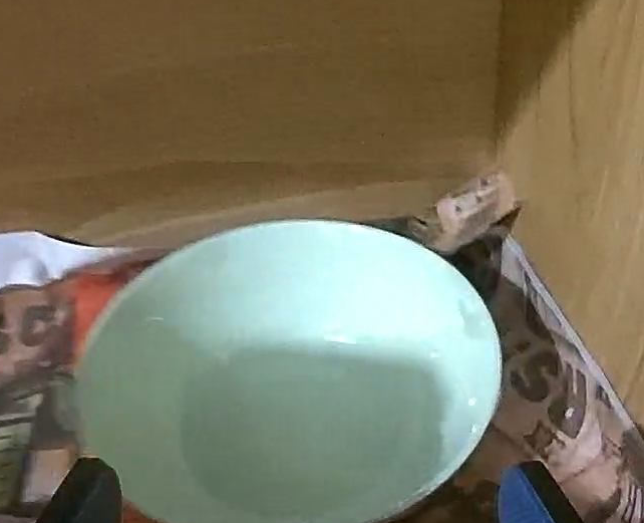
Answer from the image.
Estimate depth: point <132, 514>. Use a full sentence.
Looking through the camera, point <132, 514> is about 21.3 centimetres away.
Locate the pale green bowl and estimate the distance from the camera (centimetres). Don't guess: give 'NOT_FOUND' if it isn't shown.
<294, 382>, 25.5 centimetres
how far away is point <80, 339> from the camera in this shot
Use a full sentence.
Point <80, 339> is at a depth of 29.4 centimetres.
